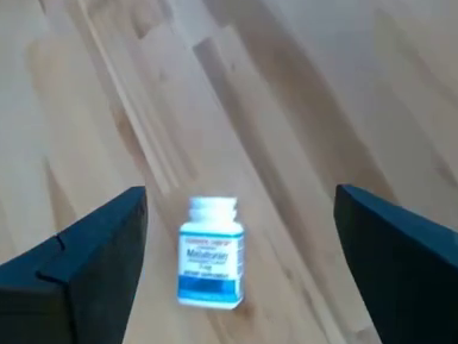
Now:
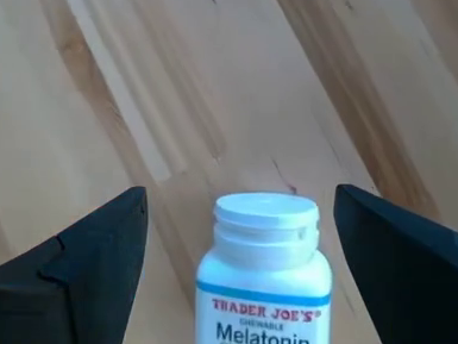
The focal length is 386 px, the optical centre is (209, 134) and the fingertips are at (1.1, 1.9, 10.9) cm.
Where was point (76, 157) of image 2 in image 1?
[122, 182]
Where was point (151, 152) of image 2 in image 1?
[161, 179]
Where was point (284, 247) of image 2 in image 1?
[217, 212]
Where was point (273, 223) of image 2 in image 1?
[212, 201]
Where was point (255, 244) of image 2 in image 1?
[205, 211]
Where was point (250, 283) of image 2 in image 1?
[202, 229]
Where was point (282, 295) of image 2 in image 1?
[216, 234]
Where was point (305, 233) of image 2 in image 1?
[229, 208]
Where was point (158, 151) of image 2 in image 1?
[165, 178]
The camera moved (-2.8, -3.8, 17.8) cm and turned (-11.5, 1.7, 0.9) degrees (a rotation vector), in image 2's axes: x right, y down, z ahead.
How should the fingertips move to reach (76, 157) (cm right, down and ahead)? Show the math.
Same point in image 1: (122, 182)
Lens distortion: small
With the camera's turn undone = (122, 182) rotated by (11.5, -1.7, -0.9) degrees = (110, 106)
Disparity in y = 106 - 157 = -51 px
Pixels from centre = 106 - 134 = -28 px
Depth = (focal length * move down - pixels from centre * move ahead) / disparity = (386 * (-3.8) - (-28) * 17.8) / (-51) = (-1466.8 - (-498.4)) / (-51) = -968.4 / (-51) = 19.0 cm
Right of the camera = (x - centre x) * depth / focal length = (76 - 209) * 19.0 / 386 = -6.5 cm
Down from the camera = (y - centre y) * depth / focal length = (157 - 134) * 19.0 / 386 = 1.1 cm
Offset = (right, down, depth) - fingertips = (-6.5, 1.1, 19.0) - (1.1, 1.9, 10.9) = (-7.6, -0.8, 8.1) cm
Would closing now pinch that exact spot? no
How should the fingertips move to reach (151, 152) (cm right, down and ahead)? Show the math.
Same point in image 1: (161, 179)
Lens distortion: small
With the camera's turn undone = (161, 179) rotated by (11.5, -1.7, -0.9) degrees = (150, 102)
Disparity in y = 102 - 152 = -50 px
Pixels from centre = 102 - 134 = -32 px
Depth = (focal length * move down - pixels from centre * move ahead) / disparity = (386 * (-3.8) - (-32) * 17.8) / (-50) = (-1466.8 - (-569.6)) / (-50) = -897.2 / (-50) = 17.9 cm
Right of the camera = (x - centre x) * depth / focal length = (151 - 209) * 17.9 / 386 = -2.7 cm
Down from the camera = (y - centre y) * depth / focal length = (152 - 134) * 17.9 / 386 = 0.8 cm
Offset = (right, down, depth) - fingertips = (-2.7, 0.8, 17.9) - (1.1, 1.9, 10.9) = (-3.8, -1.1, 7.0) cm
Would closing now pinch that exact spot? no
